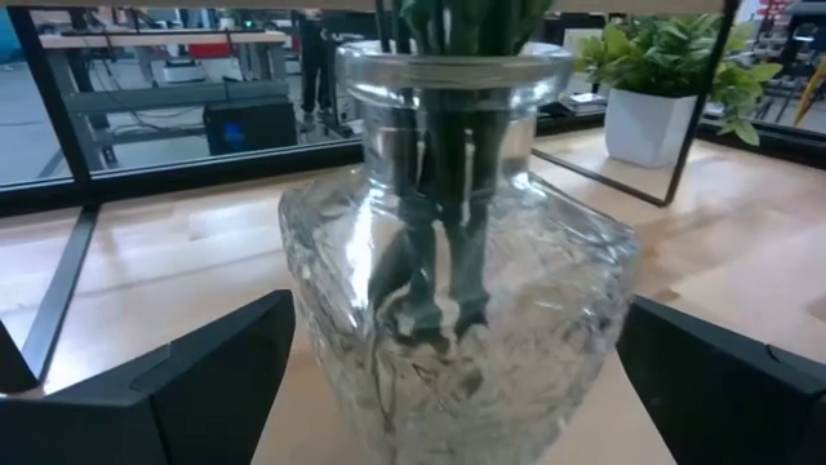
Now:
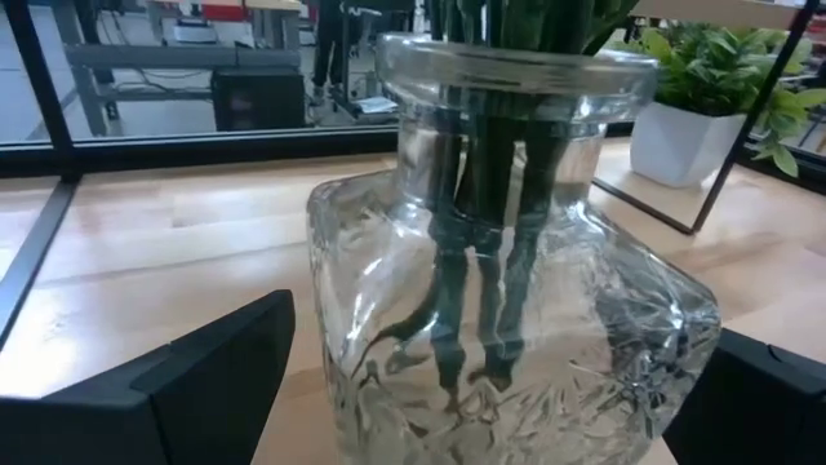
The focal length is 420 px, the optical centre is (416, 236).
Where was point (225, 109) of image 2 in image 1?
[219, 141]
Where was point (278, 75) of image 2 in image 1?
[267, 105]
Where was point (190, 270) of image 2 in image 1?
[209, 274]
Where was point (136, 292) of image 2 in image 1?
[164, 296]
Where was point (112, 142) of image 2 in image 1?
[127, 172]
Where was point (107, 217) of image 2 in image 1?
[130, 237]
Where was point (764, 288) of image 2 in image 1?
[733, 245]
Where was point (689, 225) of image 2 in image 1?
[662, 198]
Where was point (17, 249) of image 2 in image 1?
[54, 271]
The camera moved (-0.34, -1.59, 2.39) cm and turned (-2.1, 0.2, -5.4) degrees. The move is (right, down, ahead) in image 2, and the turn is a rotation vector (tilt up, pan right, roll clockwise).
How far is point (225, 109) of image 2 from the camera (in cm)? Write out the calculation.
In image 1: (219, 141)
Lens distortion: small
With the camera's turn undone = (219, 141) rotated by (2.1, -0.2, 5.4) degrees = (226, 106)
Shift in y = 106 - 109 = -3 px, too small to triangulate
Depth: about 234.7 cm
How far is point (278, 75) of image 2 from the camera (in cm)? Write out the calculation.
In image 1: (267, 105)
Lens distortion: small
With the camera's turn undone = (267, 105) rotated by (2.1, -0.2, 5.4) degrees = (277, 74)
Shift in x = 277 - 278 = -1 px, too small to triangulate
Depth: about 236.6 cm
